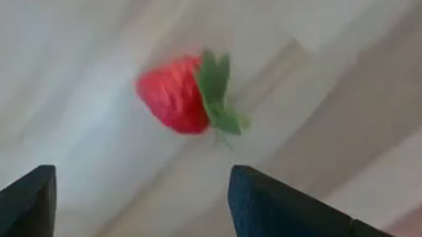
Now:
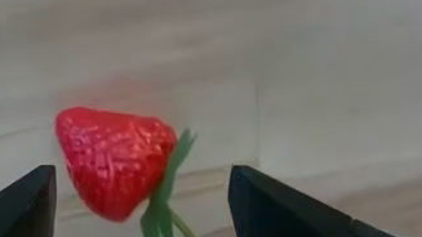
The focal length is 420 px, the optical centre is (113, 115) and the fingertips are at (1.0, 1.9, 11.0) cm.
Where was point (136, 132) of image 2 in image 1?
[175, 72]
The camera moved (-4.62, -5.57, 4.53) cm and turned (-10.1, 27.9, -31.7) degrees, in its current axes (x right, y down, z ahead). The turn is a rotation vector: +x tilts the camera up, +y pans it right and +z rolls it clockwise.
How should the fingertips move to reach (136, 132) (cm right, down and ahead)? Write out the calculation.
Match in image 1: (175, 72)
Lens distortion: small
Without the rotation = (175, 72) rotated by (10.1, -27.9, 31.7) degrees = (10, -22)
Disparity in y = -22 - 132 = -154 px
Pixels from centre = -22 - 115 = -137 px
Depth = (focal length * move down - pixels from centre * move ahead) / disparity = (420 * (-5.57) - (-137) * 4.53) / (-154) = (-2339.4 - (-620.61)) / (-154) = -1718.79 / (-154) = 11.2 cm
Right of the camera = (x - centre x) * depth / focal length = (136 - 113) * 11.2 / 420 = 0.6 cm
Down from the camera = (y - centre y) * depth / focal length = (132 - 115) * 11.2 / 420 = 0.5 cm
Offset = (right, down, depth) - fingertips = (0.6, 0.5, 11.2) - (1.0, 1.9, 11.0) = (-0.4, -1.4, 0.2) cm
Between the fingers? maybe
